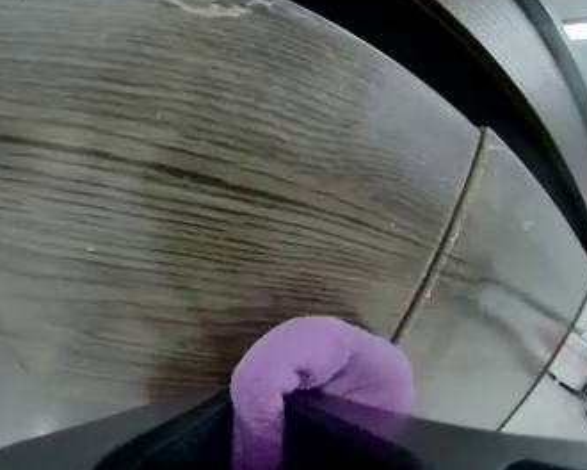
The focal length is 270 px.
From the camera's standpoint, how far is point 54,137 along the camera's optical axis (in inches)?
2.12

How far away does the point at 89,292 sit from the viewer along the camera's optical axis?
0.07m

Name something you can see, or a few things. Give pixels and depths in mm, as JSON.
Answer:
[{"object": "purple cloth", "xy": [321, 372], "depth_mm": 92}]

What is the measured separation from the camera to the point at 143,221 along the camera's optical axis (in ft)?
0.23

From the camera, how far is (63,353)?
0.07 m

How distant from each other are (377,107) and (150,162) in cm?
7.4

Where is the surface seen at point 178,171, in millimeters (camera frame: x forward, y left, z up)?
(70, 31, 18)

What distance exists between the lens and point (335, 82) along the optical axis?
3.13 inches

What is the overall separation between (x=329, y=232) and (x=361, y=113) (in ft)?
0.13

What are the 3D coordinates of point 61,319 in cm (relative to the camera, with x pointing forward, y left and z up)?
(6.6, 7.6, -2.7)

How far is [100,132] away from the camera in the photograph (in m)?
0.06

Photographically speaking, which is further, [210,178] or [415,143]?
[415,143]

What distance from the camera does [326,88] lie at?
79mm

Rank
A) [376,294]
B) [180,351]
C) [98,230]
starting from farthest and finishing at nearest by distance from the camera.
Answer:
[376,294] > [180,351] > [98,230]

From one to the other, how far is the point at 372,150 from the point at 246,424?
0.10m

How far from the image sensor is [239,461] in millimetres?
79

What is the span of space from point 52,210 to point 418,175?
124mm

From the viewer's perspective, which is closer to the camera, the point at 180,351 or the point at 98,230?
the point at 98,230
